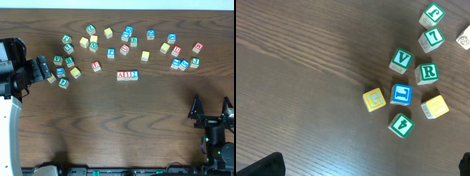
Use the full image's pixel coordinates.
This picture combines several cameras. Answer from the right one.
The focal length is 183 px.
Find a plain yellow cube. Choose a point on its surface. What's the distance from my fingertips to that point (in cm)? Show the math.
Where the fingertips would meet: pixel (368, 164), depth ≈ 9.5 cm
Plain yellow cube: pixel (436, 107), depth ≈ 30.6 cm
Forward = object depth - fingertip depth = 30.6 - 9.5 = 21.1 cm
Right of the fingertips ≈ 11.1 cm
Down from the fingertips ≈ -2.0 cm
Straight-line distance = sqrt(forward^2 + right^2 + down^2) = sqrt(21.1^2 + 11.1^2 + (-2.0)^2) = 23.9 cm
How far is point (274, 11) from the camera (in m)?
0.348
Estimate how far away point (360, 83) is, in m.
0.336
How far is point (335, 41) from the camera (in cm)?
34.5
